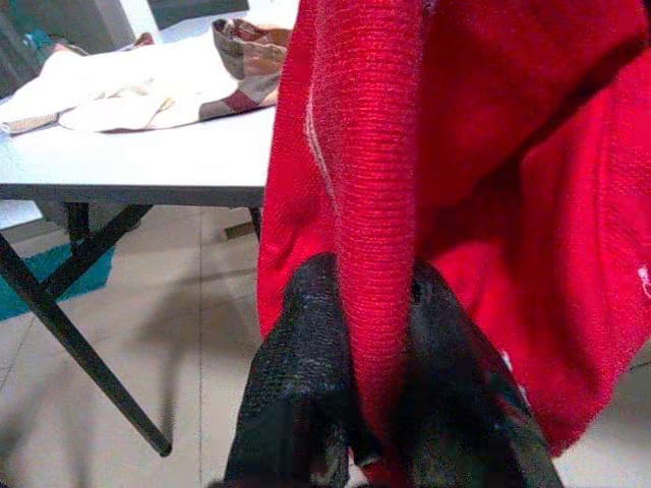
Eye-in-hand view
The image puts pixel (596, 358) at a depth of three inches.
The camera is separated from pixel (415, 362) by two inches.
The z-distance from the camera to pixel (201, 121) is fourteen inches.
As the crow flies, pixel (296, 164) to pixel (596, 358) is three inches.
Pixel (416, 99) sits two inches from the camera.
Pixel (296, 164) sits four inches from the camera.
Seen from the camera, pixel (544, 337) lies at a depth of three inches.
